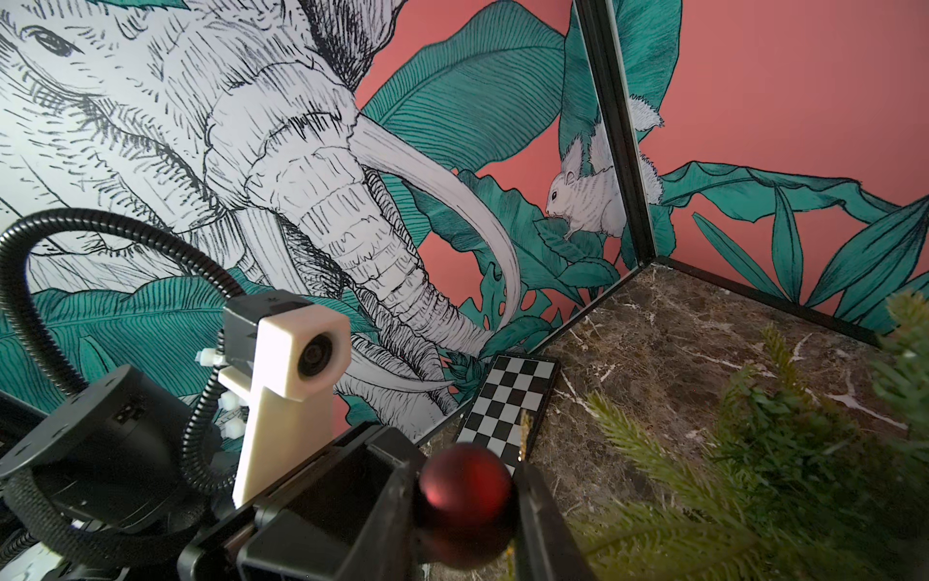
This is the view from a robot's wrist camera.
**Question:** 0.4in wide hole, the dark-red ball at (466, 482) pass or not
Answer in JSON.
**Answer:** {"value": false}

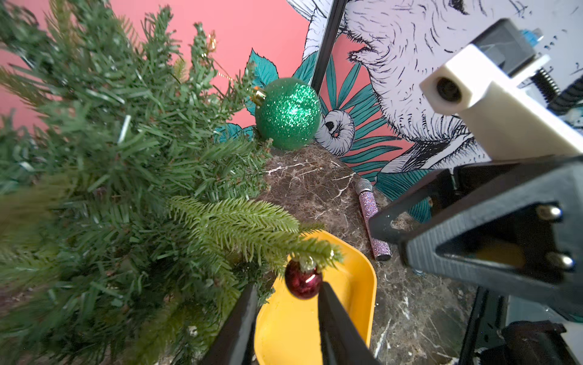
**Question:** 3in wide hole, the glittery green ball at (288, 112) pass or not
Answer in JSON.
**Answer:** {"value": true}

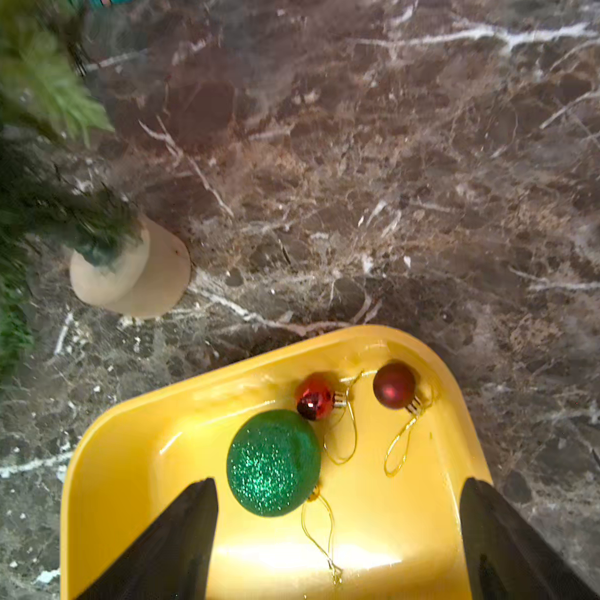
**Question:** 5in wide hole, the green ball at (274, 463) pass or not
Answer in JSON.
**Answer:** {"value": true}

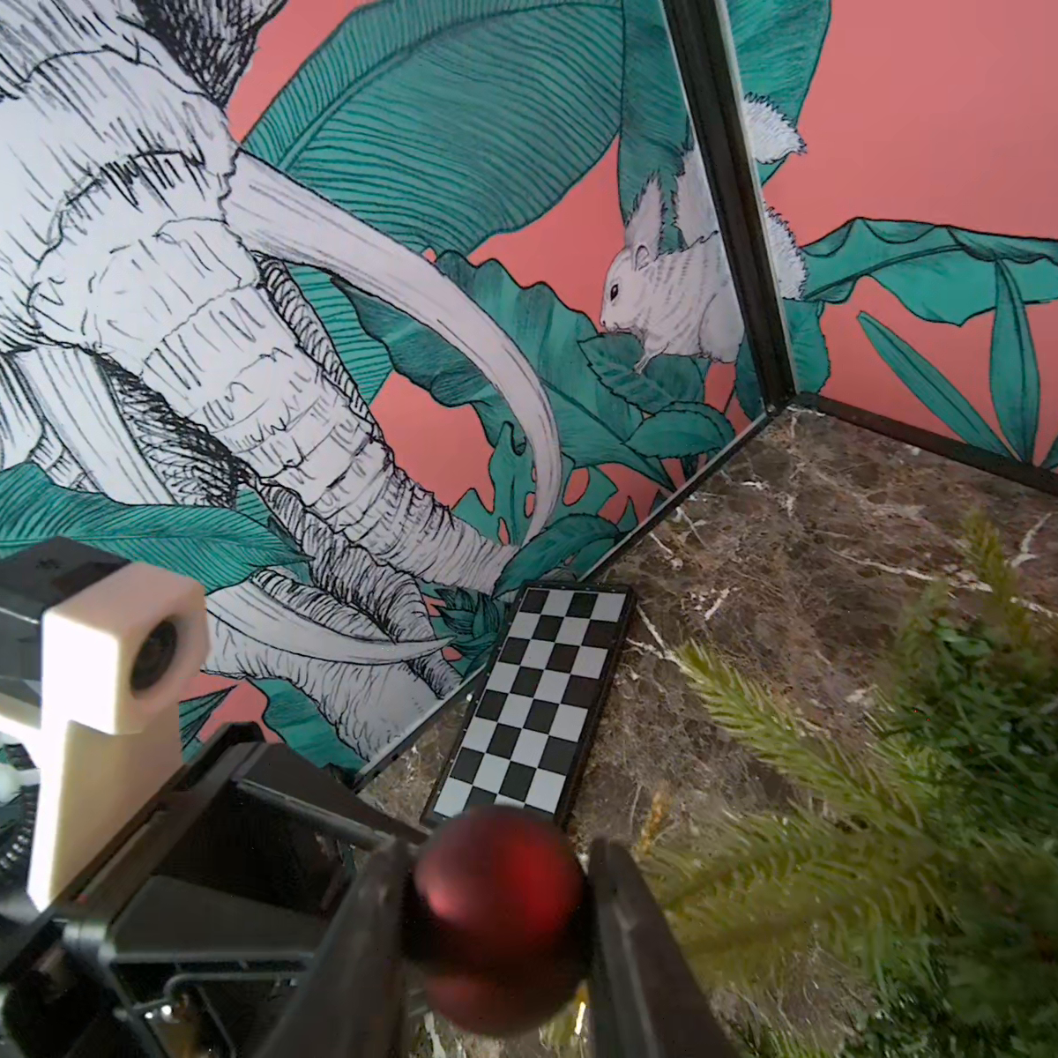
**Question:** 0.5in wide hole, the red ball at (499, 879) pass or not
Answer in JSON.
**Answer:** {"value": false}

